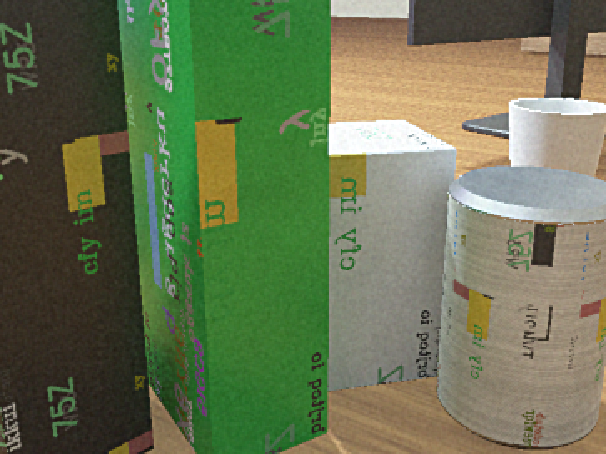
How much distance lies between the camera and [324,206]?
260 millimetres

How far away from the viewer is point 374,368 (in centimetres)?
32.9

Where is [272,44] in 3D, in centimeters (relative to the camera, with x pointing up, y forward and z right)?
(6.5, 22.7, -1.1)

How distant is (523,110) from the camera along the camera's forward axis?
1.576ft

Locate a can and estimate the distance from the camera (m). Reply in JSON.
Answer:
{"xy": [528, 302], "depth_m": 0.259}

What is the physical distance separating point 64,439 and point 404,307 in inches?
6.30

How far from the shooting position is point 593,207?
0.819 ft

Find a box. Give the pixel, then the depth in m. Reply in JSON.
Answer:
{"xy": [217, 84], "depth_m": 0.221}

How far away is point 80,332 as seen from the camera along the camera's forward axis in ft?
0.822

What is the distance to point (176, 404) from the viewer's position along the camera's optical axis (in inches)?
11.79

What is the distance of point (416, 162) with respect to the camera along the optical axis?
0.296 metres

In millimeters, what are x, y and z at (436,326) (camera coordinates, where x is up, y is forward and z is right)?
(-50, 328, 67)

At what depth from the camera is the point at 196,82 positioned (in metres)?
0.217
